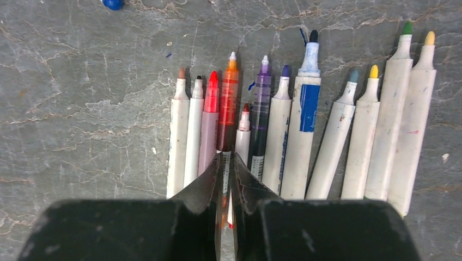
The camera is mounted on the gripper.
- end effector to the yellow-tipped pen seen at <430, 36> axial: 4 cm
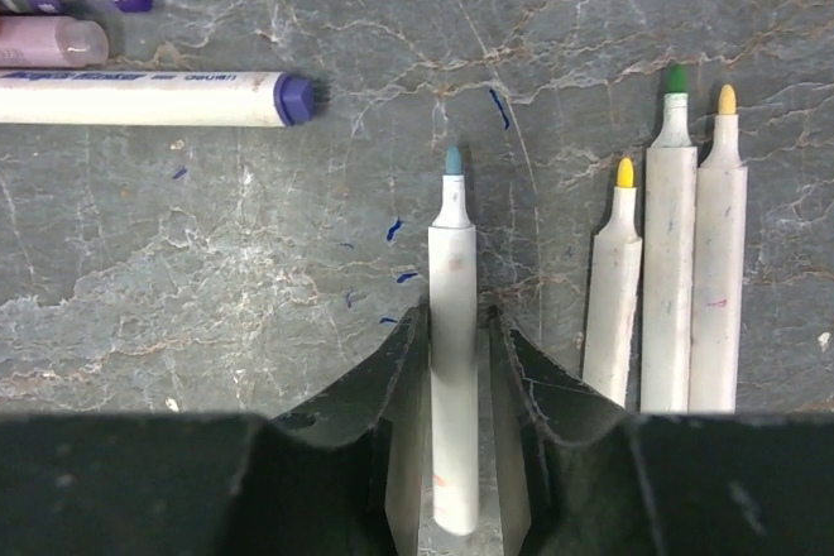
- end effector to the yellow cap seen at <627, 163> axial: 3 cm
